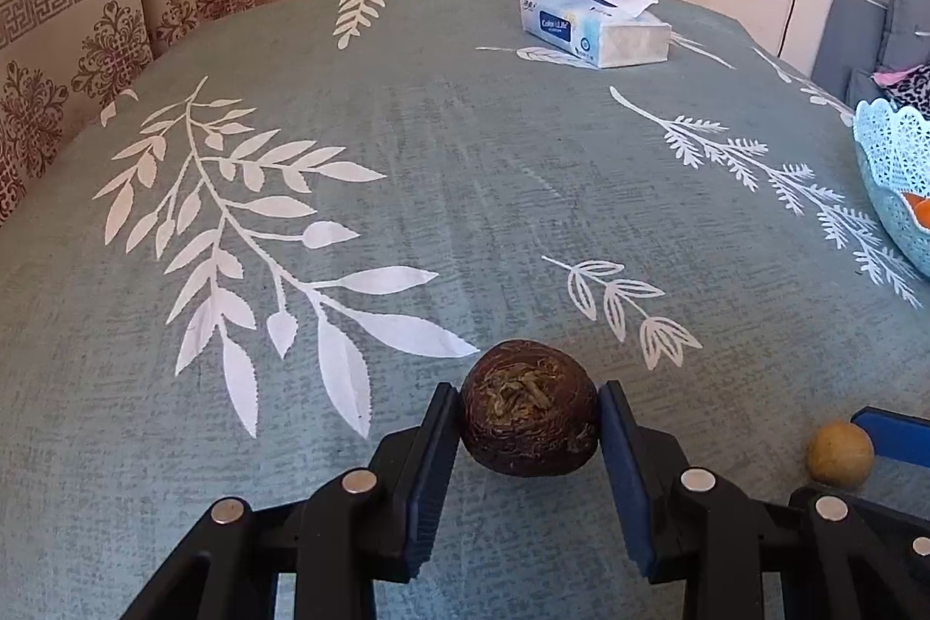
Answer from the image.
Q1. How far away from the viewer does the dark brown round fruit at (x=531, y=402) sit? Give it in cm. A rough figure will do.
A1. ~11 centimetres

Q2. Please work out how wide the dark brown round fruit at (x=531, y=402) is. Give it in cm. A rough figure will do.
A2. ~3 centimetres

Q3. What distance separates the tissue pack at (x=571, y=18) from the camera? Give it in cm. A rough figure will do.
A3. ~35 centimetres

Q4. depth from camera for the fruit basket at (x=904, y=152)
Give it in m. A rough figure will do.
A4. ~0.29 metres

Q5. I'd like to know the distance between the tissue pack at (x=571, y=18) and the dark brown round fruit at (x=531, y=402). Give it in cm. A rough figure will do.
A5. ~36 centimetres

